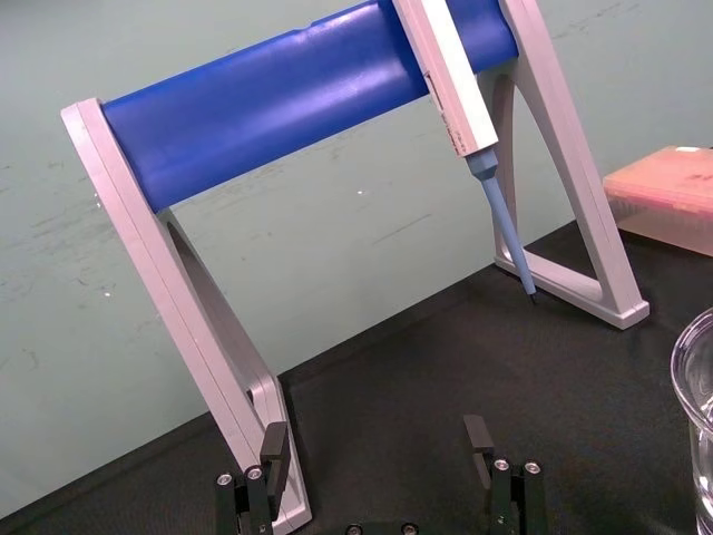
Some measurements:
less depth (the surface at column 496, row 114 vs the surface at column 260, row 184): surface at column 496, row 114
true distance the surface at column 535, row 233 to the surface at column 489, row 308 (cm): 44
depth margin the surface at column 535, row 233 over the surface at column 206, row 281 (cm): 46
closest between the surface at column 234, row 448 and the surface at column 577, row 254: surface at column 234, row 448
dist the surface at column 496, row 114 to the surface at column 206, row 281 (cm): 25
